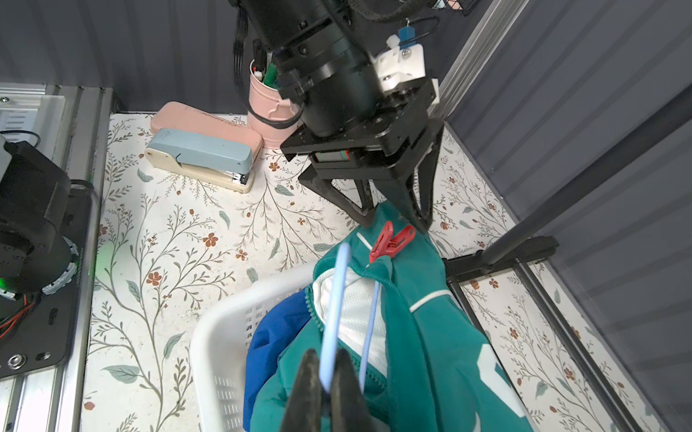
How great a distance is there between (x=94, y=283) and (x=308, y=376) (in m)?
0.359

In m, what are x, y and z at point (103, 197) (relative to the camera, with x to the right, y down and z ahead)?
(-0.316, -0.023, 0.368)

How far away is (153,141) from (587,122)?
2.316 ft

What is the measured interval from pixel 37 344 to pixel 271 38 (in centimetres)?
34.3

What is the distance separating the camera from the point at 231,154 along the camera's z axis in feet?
1.313

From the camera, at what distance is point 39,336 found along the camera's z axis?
0.897ft

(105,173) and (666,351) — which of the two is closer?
(105,173)

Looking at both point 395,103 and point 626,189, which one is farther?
point 626,189

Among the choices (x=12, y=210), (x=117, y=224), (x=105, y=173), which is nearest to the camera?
(x=12, y=210)

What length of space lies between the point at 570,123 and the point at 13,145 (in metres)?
0.763

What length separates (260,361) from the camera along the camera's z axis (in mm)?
251

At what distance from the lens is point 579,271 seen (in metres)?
0.582

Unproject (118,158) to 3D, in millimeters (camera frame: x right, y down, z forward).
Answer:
(-327, -77, 403)

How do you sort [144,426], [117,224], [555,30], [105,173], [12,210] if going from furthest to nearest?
[555,30], [105,173], [117,224], [144,426], [12,210]

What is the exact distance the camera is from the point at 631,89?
0.479 metres

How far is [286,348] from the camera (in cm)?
25.9

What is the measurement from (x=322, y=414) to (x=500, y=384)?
22.5 cm

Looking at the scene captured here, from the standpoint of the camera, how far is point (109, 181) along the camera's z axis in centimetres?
38.2

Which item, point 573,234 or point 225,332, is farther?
point 573,234

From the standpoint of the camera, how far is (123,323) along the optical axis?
31.0 cm

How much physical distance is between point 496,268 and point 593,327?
22.6cm

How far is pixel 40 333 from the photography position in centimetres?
27.5

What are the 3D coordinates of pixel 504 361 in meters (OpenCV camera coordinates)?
(0.224, 0.191, 0.447)
